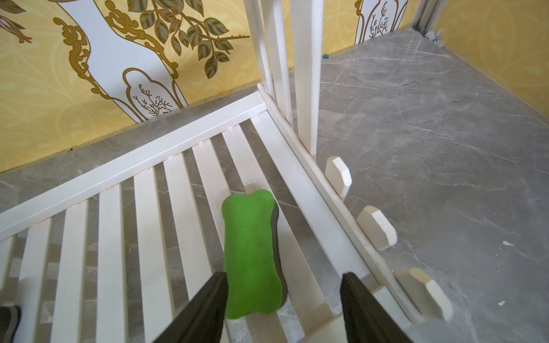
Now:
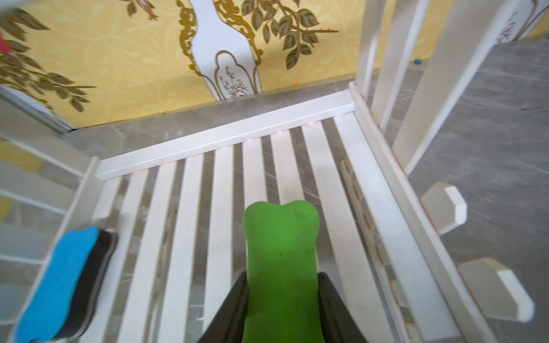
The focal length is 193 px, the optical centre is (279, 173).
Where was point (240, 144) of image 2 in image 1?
[161, 164]
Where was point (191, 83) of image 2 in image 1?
[99, 109]
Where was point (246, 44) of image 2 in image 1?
[156, 58]
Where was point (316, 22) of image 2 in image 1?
[226, 30]
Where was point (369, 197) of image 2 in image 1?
[289, 183]
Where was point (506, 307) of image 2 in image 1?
[383, 239]
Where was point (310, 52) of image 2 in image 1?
[227, 59]
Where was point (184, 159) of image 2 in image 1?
[96, 195]
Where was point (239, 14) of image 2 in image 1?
[139, 27]
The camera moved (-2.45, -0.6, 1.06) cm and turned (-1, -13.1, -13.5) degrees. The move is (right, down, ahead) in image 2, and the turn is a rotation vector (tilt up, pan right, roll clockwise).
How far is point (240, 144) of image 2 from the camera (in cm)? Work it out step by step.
Same point in image 1: (161, 164)
Lens distortion: small
Corrected for the turn = (161, 164) rotated by (1, 13.1, 13.5) degrees = (220, 142)
Disparity in x = 220 - 240 = -20 px
Pixels from centre = 220 - 279 = -59 px
Depth = (focal length · move right - pixels from centre · move ahead) / disparity = (193 · (-2.45) - (-59) · 1.06) / (-20) = (-472.85 - (-62.54)) / (-20) = -410.31 / (-20) = 20.5 cm
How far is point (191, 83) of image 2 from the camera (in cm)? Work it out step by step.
Same point in image 1: (99, 109)
Lens distortion: small, but non-square pixels can throw off triangulation
Estimated depth ≈ 45.7 cm
